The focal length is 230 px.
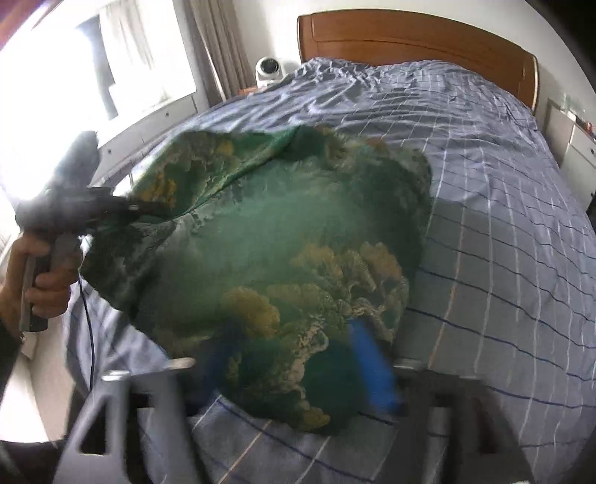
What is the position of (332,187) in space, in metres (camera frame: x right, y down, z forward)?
(0.032, -0.057, 0.177)

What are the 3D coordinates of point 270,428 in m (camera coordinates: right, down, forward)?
(-0.015, 0.120, 0.131)

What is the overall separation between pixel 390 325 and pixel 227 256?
0.404ft

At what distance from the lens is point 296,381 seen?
11.4 cm

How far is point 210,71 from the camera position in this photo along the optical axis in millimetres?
1425

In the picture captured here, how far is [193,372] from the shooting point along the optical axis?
7.4 cm

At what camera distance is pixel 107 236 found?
136 mm

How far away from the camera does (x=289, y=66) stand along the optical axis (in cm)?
146.7

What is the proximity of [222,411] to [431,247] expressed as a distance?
0.25 metres

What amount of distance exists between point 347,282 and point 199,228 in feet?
0.36

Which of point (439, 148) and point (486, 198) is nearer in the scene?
point (486, 198)

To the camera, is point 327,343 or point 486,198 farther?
point 486,198

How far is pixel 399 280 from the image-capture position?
16.5 centimetres

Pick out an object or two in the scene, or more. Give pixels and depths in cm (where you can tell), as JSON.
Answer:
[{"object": "garment", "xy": [279, 231], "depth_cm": 15.4}, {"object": "wooden headboard", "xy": [410, 37]}, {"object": "white nightstand", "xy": [581, 145]}, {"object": "bed", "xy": [503, 223]}]

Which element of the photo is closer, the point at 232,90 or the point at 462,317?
the point at 462,317

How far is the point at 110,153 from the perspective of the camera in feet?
3.90

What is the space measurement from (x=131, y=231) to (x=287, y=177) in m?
0.14

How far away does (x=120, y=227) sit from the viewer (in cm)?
14.7
